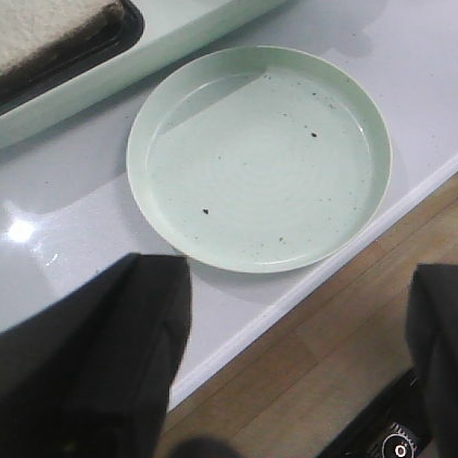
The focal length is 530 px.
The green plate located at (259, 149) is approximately 18 centimetres in width.
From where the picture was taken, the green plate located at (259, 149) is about 39 centimetres away.
